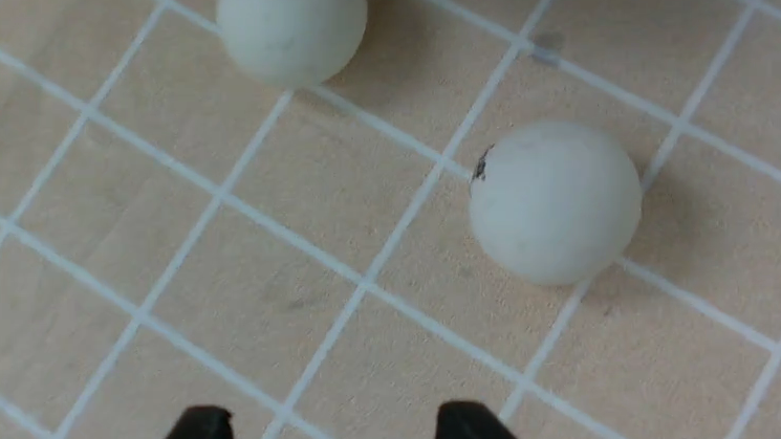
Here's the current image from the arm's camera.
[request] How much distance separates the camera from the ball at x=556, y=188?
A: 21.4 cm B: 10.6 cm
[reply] A
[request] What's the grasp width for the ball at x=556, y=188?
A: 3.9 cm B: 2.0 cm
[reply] A
